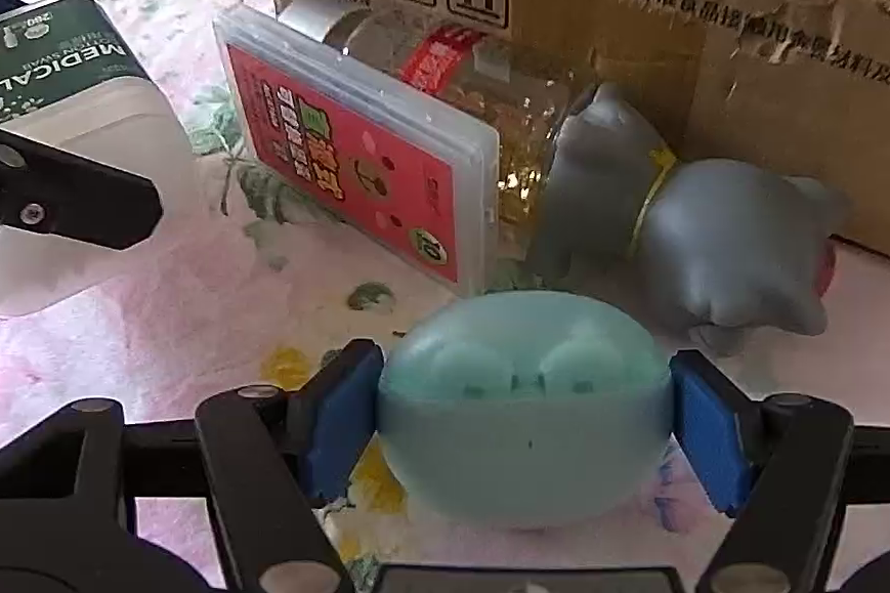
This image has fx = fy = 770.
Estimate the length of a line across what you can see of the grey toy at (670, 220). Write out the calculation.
True size ≈ 6.9 cm
Edge pixels: (550, 170), (824, 284)
Apparent size = √((824 − 550)² + (284 − 170)²) = 297 px
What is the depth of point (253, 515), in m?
0.067
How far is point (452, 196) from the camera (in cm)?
17.1
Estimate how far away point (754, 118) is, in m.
0.194
